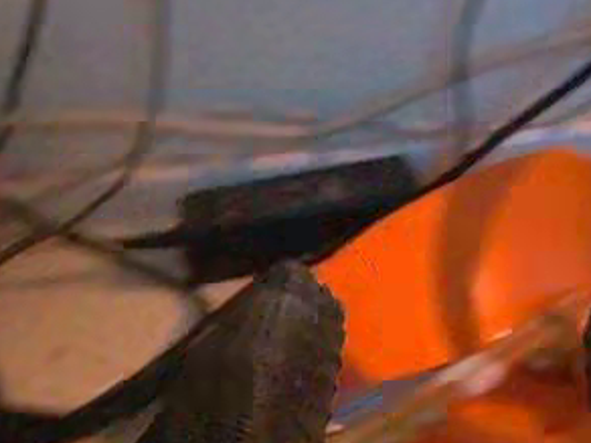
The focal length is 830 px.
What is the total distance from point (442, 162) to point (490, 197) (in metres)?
0.118

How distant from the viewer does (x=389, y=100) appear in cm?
46.3

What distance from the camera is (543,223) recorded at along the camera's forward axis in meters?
0.364

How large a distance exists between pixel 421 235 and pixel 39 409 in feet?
0.597

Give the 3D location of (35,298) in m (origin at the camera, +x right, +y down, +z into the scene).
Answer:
(-0.139, 0.043, 0.459)

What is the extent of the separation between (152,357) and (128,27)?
18.1cm

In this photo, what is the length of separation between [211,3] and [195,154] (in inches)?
3.53

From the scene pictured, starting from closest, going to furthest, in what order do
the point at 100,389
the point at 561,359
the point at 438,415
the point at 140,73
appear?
the point at 438,415
the point at 561,359
the point at 100,389
the point at 140,73

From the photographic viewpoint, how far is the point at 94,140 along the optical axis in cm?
49.4

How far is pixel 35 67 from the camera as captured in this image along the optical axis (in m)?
0.476

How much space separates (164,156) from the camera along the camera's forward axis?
19.39 inches

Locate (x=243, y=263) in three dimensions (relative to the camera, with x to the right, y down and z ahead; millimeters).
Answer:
(-27, 24, 454)

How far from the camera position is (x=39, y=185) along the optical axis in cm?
51.2

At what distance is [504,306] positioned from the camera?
0.353m

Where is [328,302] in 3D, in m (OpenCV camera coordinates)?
(0.004, 0.010, 0.101)

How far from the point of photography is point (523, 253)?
36.1 centimetres

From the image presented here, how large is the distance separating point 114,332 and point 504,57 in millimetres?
255

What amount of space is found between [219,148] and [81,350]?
0.145 m

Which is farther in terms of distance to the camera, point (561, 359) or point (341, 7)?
point (341, 7)

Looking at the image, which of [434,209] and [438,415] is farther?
[434,209]

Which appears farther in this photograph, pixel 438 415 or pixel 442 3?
pixel 442 3

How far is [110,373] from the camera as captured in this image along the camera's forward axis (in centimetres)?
39.5

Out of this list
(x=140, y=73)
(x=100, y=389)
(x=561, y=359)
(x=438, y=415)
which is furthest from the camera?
(x=140, y=73)
